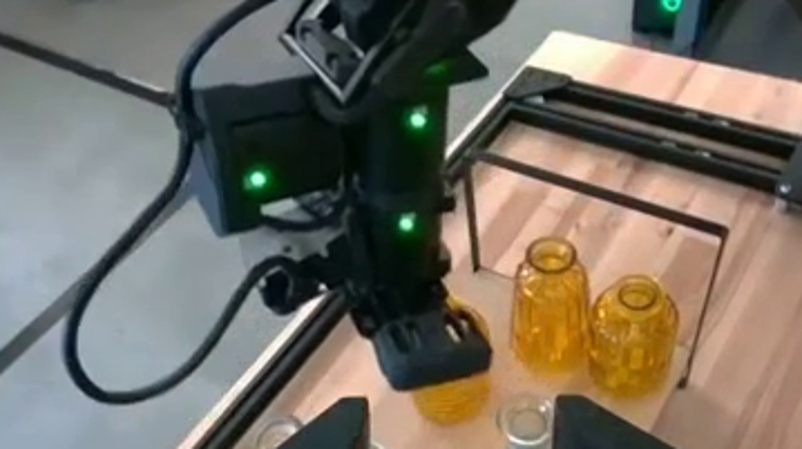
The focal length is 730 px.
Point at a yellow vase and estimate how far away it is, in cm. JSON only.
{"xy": [635, 311], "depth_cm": 49.6}
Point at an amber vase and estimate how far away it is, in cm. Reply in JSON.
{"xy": [546, 329], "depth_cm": 54.3}
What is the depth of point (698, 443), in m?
0.57
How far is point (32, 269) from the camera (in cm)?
212.3
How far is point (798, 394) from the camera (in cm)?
58.2
